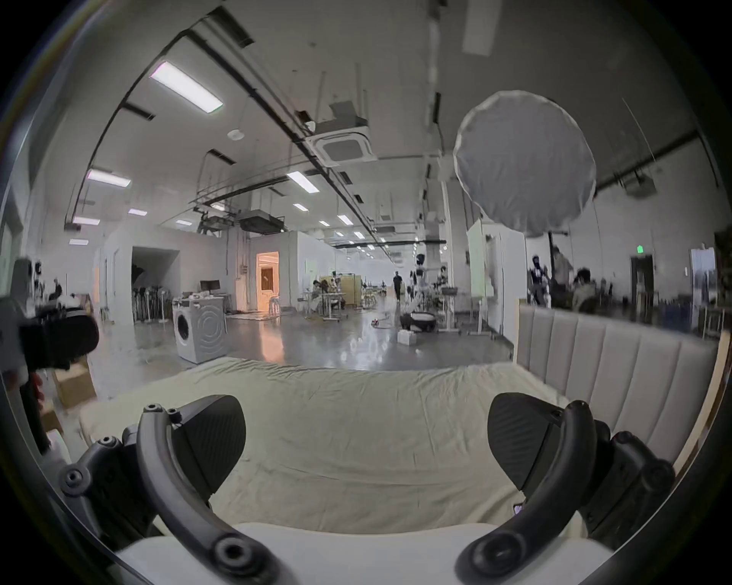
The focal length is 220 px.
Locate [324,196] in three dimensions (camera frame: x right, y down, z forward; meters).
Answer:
(-1.518, -3.508, 7.342)

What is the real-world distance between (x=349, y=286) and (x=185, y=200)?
7.169 metres

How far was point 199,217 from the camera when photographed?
6.039m

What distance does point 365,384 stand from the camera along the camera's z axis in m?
1.000

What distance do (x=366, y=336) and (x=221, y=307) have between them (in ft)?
8.467

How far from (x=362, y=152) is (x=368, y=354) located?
10.830 ft

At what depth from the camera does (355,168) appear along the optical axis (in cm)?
678.9

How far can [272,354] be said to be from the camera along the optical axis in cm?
293.8

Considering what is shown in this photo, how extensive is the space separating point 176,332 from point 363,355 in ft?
8.830

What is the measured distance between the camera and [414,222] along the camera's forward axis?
7.916 m

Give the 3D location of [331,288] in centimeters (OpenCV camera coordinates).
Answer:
(-120.0, -15.3, 751.9)

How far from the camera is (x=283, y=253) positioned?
7.359 metres

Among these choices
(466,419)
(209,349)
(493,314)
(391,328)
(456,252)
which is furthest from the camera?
(456,252)

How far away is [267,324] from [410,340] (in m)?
3.879

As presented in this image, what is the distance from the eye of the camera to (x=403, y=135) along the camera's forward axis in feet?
16.337

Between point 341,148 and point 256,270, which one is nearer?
point 341,148

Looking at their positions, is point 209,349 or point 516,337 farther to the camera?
point 209,349

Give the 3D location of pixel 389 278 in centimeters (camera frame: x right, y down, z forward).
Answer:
(85.0, -51.3, 772.3)

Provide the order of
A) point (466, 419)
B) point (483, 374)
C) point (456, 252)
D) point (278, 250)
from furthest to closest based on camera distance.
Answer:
1. point (278, 250)
2. point (456, 252)
3. point (483, 374)
4. point (466, 419)

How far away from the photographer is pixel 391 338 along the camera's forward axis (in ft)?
12.483

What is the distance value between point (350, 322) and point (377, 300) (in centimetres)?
225.7

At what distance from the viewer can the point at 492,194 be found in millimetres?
1058

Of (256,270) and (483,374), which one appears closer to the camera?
(483,374)
